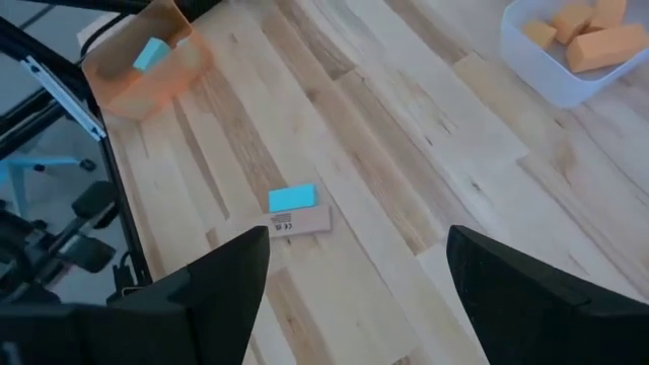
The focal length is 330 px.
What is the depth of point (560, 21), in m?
0.376
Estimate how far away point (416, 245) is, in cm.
37.5
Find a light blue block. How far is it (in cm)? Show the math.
Position in the image: (291, 198)
Edges: (269, 201), (315, 194)
Apparent size = √((315 − 269)² + (201 − 194)²) = 47 px
Real size ≈ 6.2 cm
Depth = focal length × real size / apparent size = 330 × 6.2 / 47 = 43.5 cm
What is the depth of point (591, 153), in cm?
35.3
